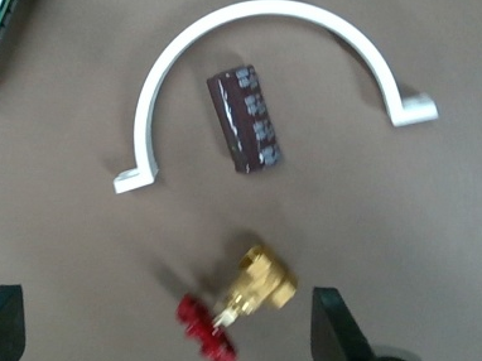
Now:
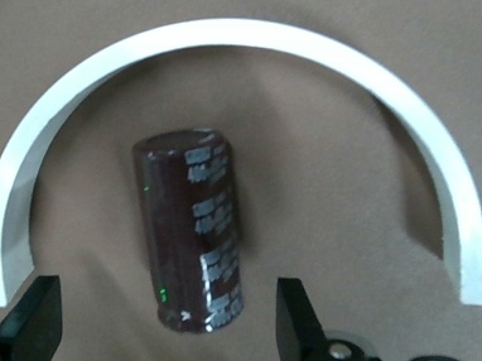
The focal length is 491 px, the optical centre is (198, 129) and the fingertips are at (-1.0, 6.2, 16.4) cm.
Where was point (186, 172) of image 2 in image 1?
[237, 82]
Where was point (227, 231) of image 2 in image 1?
[264, 115]
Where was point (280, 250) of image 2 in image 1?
[295, 126]
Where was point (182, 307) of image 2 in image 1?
[248, 156]
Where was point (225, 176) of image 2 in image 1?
[257, 86]
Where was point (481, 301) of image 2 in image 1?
[403, 119]
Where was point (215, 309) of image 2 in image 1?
[265, 154]
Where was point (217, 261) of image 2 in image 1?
[262, 128]
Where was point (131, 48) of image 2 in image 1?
[195, 29]
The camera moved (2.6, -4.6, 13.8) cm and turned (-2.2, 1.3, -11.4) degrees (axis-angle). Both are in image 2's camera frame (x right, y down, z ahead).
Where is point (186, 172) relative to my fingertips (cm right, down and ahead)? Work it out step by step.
Same point in image 1: (237, 82)
Lens distortion: small
With the camera's turn undone = (237, 82) rotated by (2.2, -1.3, 11.4) degrees = (236, 71)
Shift in y = 71 - 172 = -101 px
Pixels from centre = 71 - 129 = -58 px
Depth = (focal length * move down - pixels from centre * move ahead) / shift = (491 * (-4.6) - (-58) * 13.8) / (-101) = (-2258.6 - (-800.4)) / (-101) = -1458.2 / (-101) = 14.4 cm
Right of the camera = (x - centre x) * depth / focal length = (186 - 198) * 14.4 / 491 = -0.4 cm
Down from the camera = (y - centre y) * depth / focal length = (172 - 129) * 14.4 / 491 = 1.3 cm
From the fingertips = (right, down, depth) - fingertips = (-0.4, 1.3, 14.4) - (-1.0, 6.2, 16.4) = (0.6, -4.9, -2.0) cm
Is that point where the fingertips would close? no
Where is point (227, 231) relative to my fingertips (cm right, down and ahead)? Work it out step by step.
Same point in image 1: (264, 115)
Lens distortion: small
With the camera's turn undone = (264, 115) rotated by (2.2, -1.3, 11.4) degrees = (256, 109)
Shift in y = 109 - 231 = -122 px
Pixels from centre = 109 - 129 = -20 px
Depth = (focal length * move down - pixels from centre * move ahead) / shift = (491 * (-4.6) - (-20) * 13.8) / (-122) = (-2258.6 - (-276)) / (-122) = -1982.6 / (-122) = 16.3 cm
Right of the camera = (x - centre x) * depth / focal length = (227 - 198) * 16.3 / 491 = 1.0 cm
Down from the camera = (y - centre y) * depth / focal length = (231 - 129) * 16.3 / 491 = 3.4 cm
From the fingertips = (right, down, depth) - fingertips = (1.0, 3.4, 16.3) - (-1.0, 6.2, 16.4) = (2.0, -2.8, -0.1) cm
Is that point where the fingertips would close? no
